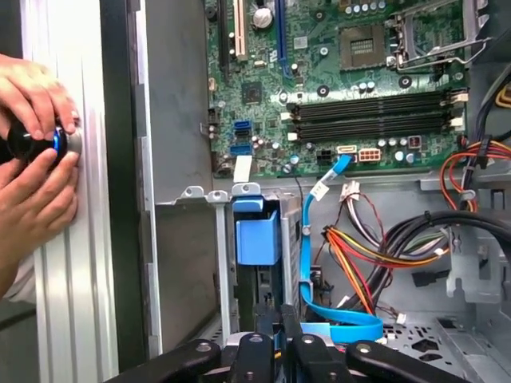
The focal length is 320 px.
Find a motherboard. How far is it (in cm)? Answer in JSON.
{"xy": [318, 80], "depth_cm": 30.9}
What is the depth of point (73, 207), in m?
0.396
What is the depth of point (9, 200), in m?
0.351
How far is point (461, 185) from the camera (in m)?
0.268
